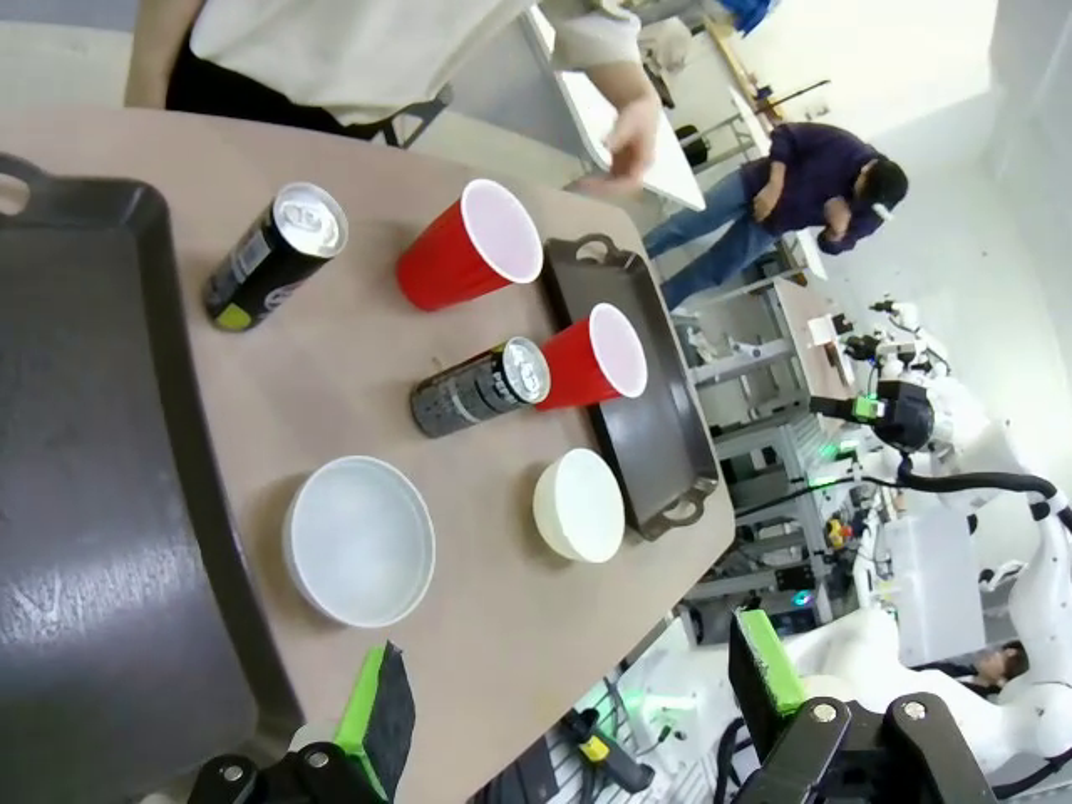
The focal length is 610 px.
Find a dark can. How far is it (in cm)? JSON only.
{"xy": [298, 233], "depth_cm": 31.3}
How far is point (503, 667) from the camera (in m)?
0.56
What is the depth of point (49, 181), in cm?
28.0
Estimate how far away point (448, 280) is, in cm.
53.3
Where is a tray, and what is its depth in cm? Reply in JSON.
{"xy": [654, 439], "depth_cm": 87.0}
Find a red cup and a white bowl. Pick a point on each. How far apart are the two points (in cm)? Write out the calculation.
Red cup: at (481, 247), depth ≈ 51.8 cm
White bowl: at (359, 536), depth ≈ 44.0 cm
Gap across the image ≈ 25.4 cm
Depth gap = 51.8 - 44.0 = 7.8 cm
Total distance = sqrt(gap across the image^2 + depth gap^2) = sqrt(25.4^2 + 7.8^2) = 26.6 cm
